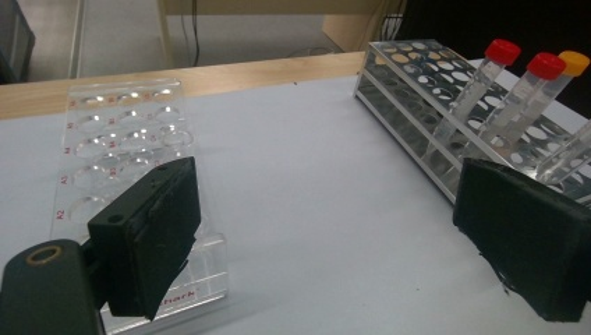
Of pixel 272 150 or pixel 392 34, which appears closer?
pixel 272 150

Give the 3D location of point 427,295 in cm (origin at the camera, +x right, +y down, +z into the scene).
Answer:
(9.9, 9.5, 22.5)

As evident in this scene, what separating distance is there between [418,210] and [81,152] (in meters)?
0.27

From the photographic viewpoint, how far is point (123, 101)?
21.9 centimetres

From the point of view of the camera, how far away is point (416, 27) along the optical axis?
134.9 cm

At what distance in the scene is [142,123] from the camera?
208mm

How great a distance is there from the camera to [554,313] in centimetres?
6.7

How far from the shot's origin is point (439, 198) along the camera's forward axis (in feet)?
0.97

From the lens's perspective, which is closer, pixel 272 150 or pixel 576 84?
pixel 272 150

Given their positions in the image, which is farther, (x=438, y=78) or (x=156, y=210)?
(x=438, y=78)

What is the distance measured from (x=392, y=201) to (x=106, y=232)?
0.26 meters

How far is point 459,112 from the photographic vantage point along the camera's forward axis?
0.885 ft

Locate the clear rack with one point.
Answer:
(126,140)

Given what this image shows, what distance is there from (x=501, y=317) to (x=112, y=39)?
7.150 ft

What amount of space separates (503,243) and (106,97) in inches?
9.77

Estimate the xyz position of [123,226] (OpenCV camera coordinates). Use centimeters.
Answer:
(-3.4, 1.2, 6.0)

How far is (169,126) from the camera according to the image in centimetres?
21.2

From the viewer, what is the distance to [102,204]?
15.9cm
